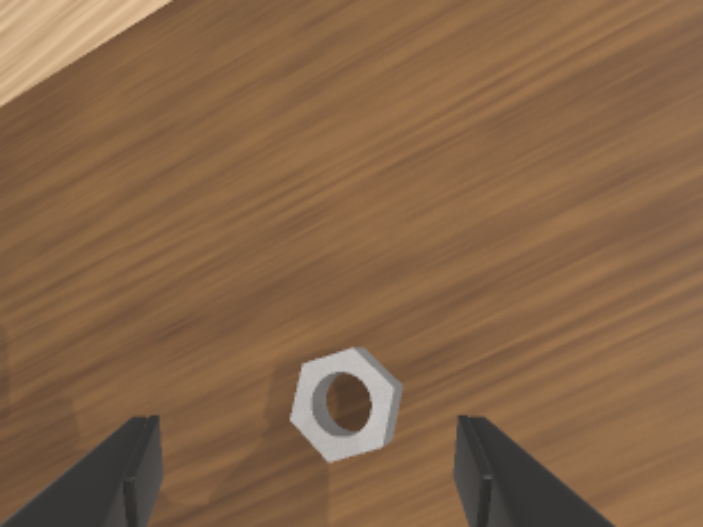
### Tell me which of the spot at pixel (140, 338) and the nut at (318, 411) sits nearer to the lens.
the nut at (318, 411)

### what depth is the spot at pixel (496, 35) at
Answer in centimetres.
22.6 centimeters

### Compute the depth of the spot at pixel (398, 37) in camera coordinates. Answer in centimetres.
23.6 centimeters

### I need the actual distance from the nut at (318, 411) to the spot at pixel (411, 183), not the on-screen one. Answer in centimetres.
8.8 centimeters

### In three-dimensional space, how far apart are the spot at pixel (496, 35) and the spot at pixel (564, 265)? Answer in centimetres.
9.0 centimeters

